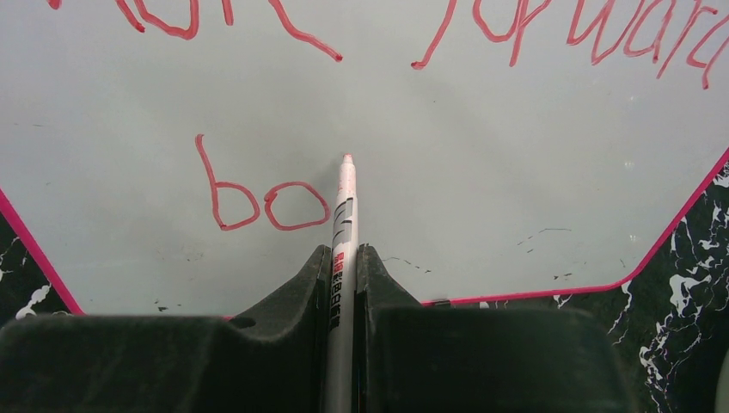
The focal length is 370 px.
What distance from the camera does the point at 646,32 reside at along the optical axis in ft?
0.561

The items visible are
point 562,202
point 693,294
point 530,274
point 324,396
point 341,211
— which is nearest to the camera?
point 324,396

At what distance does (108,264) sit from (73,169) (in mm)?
65

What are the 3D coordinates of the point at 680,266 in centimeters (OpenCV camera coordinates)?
(31.0, 5.5, 36.2)

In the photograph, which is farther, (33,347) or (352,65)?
(352,65)

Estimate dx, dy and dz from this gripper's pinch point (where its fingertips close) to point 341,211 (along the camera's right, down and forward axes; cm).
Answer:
(-0.2, -1.7, 0.6)

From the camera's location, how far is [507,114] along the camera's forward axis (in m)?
0.190

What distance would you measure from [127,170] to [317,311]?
5.87 inches

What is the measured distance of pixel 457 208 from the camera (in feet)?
0.756

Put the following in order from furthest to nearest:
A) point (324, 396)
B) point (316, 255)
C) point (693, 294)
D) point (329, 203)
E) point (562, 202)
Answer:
point (693, 294) → point (562, 202) → point (329, 203) → point (316, 255) → point (324, 396)

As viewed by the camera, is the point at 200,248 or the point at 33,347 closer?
the point at 33,347

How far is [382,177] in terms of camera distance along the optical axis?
0.681 ft

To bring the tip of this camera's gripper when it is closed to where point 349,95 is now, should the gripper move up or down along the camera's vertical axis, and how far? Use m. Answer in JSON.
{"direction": "up", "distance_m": 0.071}

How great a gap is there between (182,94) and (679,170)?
0.960 feet

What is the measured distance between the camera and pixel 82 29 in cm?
14.8

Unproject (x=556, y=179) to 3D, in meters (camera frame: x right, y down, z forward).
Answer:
(0.117, -0.019, 0.226)

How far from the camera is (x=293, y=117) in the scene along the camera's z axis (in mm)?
178

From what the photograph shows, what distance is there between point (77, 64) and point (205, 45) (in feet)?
0.180

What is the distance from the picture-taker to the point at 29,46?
0.151 metres

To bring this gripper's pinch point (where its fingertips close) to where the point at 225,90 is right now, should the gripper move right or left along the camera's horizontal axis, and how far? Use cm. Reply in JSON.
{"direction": "left", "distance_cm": 5.5}

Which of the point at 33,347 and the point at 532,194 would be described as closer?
the point at 33,347

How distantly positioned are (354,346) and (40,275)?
0.292 metres

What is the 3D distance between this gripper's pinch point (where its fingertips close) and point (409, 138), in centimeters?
7.7

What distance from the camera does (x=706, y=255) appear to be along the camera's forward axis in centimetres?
37.0

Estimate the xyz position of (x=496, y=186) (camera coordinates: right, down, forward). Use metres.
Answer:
(0.079, -0.015, 0.223)

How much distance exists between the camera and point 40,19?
145mm

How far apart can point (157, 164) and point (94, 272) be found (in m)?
0.091
